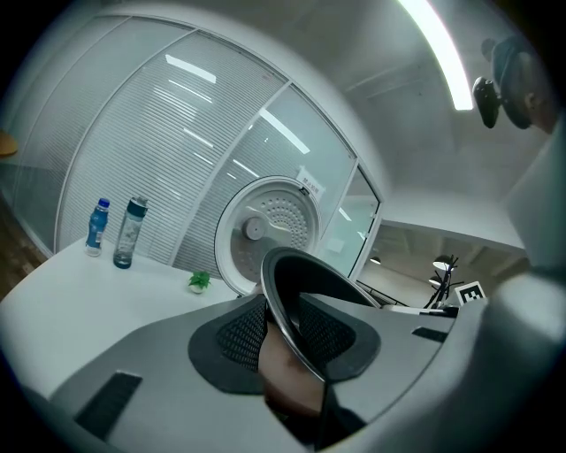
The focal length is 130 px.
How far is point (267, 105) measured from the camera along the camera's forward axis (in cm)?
83.4

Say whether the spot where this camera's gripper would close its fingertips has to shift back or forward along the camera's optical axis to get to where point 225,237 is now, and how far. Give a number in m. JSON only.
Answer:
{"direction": "forward", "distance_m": 0.100}

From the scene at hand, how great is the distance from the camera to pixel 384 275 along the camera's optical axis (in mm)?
4587

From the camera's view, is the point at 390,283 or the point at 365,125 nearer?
the point at 365,125

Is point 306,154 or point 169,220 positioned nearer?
point 169,220

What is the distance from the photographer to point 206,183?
0.770m

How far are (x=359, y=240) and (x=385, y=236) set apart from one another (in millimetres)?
3179

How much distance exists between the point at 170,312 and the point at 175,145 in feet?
2.978

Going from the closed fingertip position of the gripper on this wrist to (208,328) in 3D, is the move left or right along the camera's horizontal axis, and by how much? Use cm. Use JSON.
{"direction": "left", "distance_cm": 4.7}

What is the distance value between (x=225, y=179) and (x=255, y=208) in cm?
73.2

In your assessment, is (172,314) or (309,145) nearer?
(172,314)

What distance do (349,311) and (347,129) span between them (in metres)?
1.824

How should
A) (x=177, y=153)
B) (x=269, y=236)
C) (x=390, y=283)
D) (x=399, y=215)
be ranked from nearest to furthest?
(x=269, y=236)
(x=177, y=153)
(x=399, y=215)
(x=390, y=283)

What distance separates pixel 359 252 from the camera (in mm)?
1851

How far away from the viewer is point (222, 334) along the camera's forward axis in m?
0.057

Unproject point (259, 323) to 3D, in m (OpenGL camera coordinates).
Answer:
(-0.018, -0.074, -0.092)

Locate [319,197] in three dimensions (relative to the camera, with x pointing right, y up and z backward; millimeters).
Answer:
(352, 292, -1216)

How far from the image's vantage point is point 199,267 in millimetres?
837

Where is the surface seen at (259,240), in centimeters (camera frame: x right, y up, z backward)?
(-4.5, -2.3, -26.1)

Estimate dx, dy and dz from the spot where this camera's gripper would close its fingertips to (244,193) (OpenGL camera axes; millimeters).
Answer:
(-70, 111, -101)

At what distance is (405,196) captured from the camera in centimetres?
170.9

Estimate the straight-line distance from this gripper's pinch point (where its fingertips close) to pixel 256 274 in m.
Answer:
0.181

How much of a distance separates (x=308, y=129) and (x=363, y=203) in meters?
1.254

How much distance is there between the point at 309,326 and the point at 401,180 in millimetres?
2871

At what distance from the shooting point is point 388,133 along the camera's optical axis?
1514 mm

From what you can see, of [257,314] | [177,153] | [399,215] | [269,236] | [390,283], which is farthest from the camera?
[390,283]

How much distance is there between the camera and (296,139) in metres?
1.010
